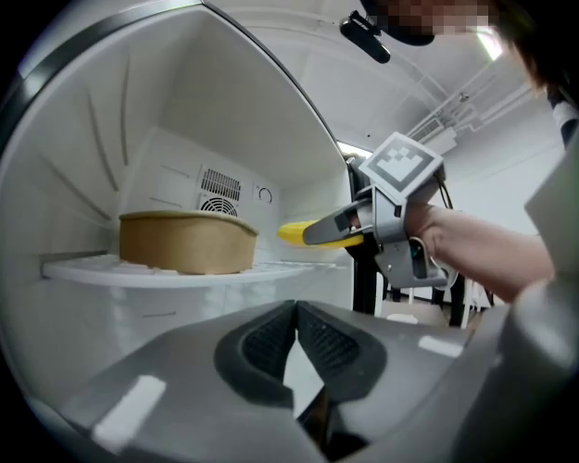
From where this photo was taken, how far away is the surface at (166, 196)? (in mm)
190 mm
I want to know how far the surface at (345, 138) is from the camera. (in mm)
2457 mm
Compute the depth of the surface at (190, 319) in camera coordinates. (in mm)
202 mm
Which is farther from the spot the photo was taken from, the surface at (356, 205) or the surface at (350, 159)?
the surface at (350, 159)
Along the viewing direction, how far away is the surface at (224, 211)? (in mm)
280 mm
